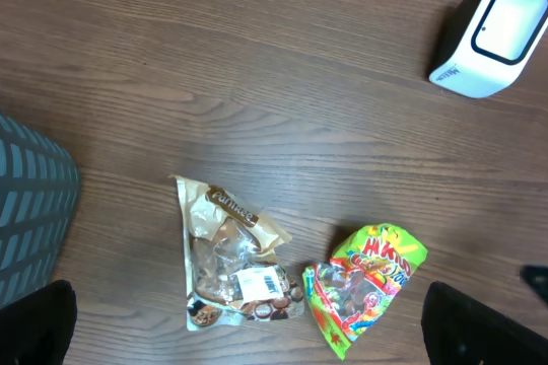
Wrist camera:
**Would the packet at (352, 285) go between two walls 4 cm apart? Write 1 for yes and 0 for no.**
0

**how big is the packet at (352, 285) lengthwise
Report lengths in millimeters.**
Around 156 mm.

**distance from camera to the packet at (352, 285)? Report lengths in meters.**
Around 0.401 m.

